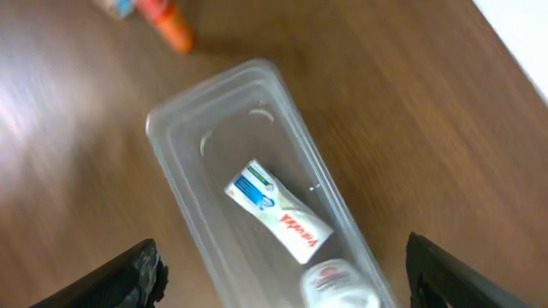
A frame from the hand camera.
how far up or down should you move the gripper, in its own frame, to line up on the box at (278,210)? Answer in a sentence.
The TCP, moving up or down in the gripper frame to center on the box at (278,210), needs to go 11.1 cm down.
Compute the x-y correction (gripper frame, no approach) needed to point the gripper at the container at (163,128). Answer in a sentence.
It's 13.9 cm to the left and 4.6 cm down.
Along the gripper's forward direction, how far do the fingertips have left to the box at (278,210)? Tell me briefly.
17.8 cm along the approach axis.
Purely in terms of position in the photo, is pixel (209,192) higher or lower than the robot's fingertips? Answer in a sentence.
Pixel (209,192) is higher in the photo.
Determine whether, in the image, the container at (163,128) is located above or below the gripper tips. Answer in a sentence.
The container at (163,128) appears above the gripper tips in the image.
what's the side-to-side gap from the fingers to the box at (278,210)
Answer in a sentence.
It's 0.7 cm to the right.
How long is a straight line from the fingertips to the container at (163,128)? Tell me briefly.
29.8 cm from the fingertips.
